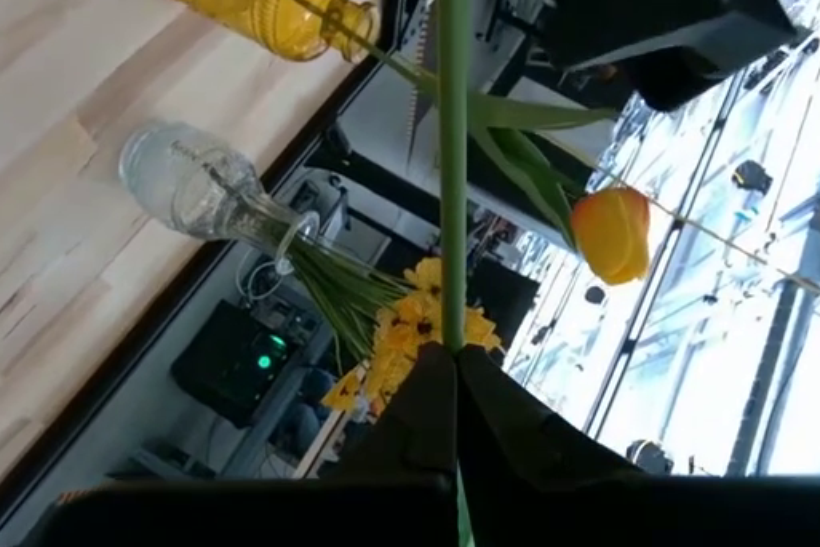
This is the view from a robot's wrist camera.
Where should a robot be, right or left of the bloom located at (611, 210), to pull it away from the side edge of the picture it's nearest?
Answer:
left
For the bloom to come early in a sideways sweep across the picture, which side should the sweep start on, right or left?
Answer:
right
